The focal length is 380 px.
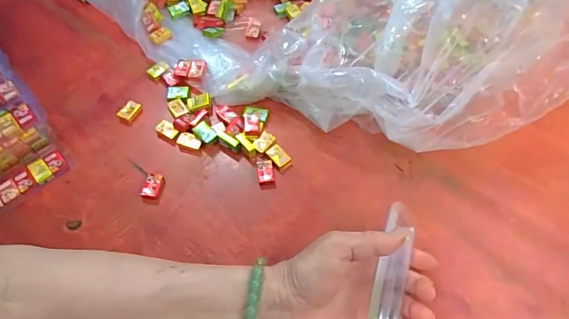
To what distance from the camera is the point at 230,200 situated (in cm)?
39.5

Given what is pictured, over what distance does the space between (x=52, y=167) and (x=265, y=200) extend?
8.97 inches

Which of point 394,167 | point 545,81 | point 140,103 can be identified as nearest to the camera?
point 545,81

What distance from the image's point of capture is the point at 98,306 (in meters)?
0.28

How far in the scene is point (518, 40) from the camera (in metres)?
0.37

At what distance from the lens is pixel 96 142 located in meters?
0.43

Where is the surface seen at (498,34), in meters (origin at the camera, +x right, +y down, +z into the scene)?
(0.191, -0.112, 0.342)

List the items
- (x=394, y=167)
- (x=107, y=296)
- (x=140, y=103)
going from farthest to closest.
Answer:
(x=140, y=103) → (x=394, y=167) → (x=107, y=296)

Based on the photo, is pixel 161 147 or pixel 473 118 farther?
pixel 161 147

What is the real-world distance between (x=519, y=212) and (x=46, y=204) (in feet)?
1.56

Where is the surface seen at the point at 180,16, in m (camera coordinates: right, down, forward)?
(-0.138, -0.191, 0.512)

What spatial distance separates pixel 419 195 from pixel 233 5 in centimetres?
34.7

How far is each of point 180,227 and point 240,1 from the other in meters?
0.33

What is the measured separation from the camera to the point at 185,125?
0.42 m

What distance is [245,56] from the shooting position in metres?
0.46

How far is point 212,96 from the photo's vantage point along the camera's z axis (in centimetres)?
45.6

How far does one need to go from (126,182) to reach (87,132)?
0.09 metres

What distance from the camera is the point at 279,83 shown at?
0.42 m

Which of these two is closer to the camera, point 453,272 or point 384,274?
point 384,274

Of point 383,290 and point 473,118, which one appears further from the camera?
point 473,118

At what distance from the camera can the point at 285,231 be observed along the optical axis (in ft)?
1.23

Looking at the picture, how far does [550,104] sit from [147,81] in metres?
0.43

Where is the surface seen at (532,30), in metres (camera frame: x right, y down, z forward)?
(0.234, -0.122, 0.362)
